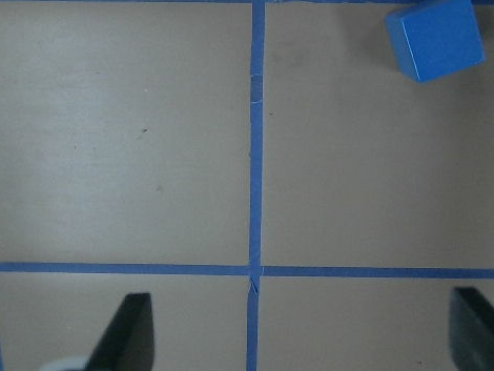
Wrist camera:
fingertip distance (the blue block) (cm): 23.9
